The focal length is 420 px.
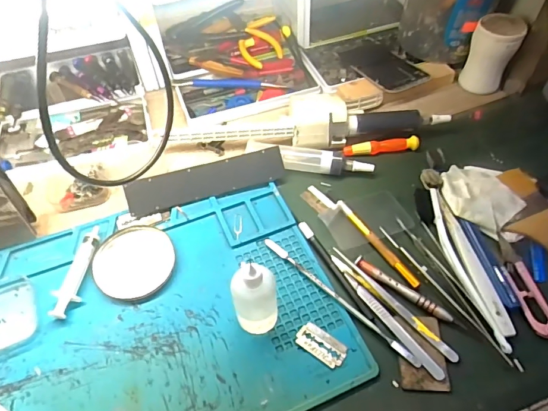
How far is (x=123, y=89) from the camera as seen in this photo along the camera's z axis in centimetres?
55.6

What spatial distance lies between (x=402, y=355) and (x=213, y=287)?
0.173 m

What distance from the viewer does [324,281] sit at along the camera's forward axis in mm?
390

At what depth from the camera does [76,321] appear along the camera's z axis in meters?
0.374

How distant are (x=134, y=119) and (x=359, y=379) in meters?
0.405

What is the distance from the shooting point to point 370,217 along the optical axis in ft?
1.408

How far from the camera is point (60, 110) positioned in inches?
21.24

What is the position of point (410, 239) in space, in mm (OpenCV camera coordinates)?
(135, 34, 419)

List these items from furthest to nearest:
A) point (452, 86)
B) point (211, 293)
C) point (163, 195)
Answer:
1. point (452, 86)
2. point (163, 195)
3. point (211, 293)

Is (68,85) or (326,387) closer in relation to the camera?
(326,387)

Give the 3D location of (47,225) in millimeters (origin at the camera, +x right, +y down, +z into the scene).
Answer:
(-239, 21, 447)

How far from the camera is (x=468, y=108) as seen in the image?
540mm

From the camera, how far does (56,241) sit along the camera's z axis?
1.396 feet

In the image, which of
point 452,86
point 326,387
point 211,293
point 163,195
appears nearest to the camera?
point 326,387

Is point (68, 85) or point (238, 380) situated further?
point (68, 85)

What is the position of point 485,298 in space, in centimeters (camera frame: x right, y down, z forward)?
(18.5, 8.1, 37.2)

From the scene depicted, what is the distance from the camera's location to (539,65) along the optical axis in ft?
1.667

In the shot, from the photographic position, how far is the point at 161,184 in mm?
440

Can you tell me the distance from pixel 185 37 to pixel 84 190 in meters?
0.277

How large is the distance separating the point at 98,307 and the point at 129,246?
0.205 ft

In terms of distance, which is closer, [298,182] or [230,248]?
[230,248]

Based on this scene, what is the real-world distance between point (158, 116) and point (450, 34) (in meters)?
0.382
